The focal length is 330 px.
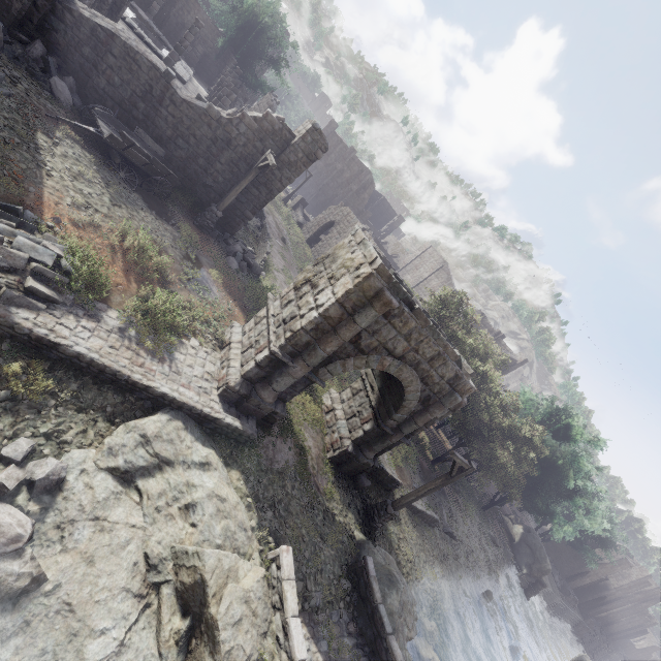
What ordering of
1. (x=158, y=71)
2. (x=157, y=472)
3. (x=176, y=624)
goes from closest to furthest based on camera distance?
(x=176, y=624) < (x=157, y=472) < (x=158, y=71)

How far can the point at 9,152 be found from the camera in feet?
26.9

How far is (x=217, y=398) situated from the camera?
970 centimetres

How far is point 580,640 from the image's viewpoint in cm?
4738

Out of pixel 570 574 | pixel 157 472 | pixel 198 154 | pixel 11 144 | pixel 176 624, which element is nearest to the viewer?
pixel 176 624

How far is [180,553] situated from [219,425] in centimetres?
316

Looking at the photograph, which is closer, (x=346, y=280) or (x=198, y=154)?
(x=346, y=280)

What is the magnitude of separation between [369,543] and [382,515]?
1.14 metres

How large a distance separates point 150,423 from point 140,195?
9261 mm

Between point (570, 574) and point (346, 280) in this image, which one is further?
point (570, 574)

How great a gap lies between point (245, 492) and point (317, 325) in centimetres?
504

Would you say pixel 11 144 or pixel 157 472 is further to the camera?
pixel 11 144

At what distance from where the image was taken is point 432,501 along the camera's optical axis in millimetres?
21672

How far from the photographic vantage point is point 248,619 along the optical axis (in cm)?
668

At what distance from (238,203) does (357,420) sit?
1222 centimetres

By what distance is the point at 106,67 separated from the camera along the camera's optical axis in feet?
41.4

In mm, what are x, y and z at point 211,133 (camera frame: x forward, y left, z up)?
(14812, 5346, 8818)

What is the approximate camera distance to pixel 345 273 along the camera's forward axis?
9.23 meters

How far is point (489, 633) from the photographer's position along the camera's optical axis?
2056cm

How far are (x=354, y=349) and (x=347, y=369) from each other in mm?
736

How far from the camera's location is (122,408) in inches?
302

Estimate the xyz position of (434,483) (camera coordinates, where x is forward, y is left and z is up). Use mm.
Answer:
(12500, -3926, -5801)

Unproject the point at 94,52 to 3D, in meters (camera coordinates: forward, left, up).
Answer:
(12.27, 8.76, 10.33)
